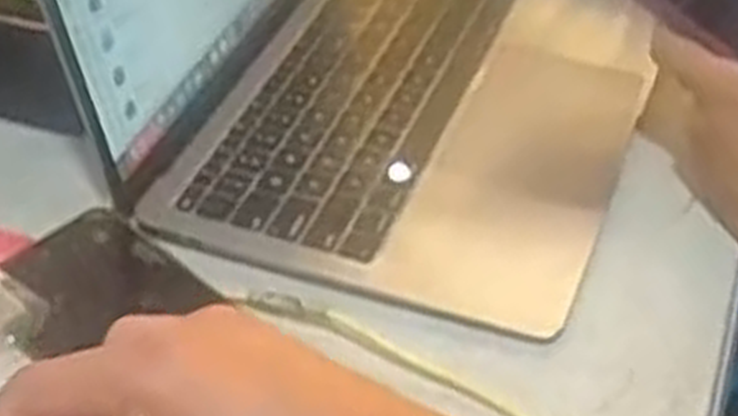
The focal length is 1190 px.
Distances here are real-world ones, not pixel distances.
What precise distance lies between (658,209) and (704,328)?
0.264 feet

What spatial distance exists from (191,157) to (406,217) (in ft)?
0.387

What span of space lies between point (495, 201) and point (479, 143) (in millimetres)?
40

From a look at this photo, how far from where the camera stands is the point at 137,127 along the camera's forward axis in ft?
1.899

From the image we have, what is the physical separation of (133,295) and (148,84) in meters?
0.114

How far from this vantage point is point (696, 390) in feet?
1.650

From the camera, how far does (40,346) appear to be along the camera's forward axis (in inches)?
20.24

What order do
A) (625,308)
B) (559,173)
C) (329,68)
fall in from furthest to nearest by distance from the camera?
(329,68)
(559,173)
(625,308)

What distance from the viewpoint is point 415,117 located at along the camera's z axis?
63.6cm

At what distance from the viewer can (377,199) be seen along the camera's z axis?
1.926 ft

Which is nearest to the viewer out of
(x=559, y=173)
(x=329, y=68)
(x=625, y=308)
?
(x=625, y=308)

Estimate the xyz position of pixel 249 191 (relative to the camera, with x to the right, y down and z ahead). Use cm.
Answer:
(-5.9, -0.8, 59.0)

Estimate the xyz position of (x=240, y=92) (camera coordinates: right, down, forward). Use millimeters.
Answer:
(-70, -62, 657)

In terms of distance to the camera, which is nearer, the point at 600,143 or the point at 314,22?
the point at 600,143

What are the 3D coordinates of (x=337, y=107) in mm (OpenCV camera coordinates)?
(-17, -53, 644)

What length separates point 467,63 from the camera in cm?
66.6

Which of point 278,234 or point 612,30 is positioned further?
point 612,30

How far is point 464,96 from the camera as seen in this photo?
2.116 ft

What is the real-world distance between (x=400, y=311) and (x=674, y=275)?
0.134 m

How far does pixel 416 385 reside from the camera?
0.514m

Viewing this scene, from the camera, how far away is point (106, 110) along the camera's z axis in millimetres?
554

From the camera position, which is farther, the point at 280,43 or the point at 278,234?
the point at 280,43

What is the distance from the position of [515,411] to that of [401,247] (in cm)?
10.7
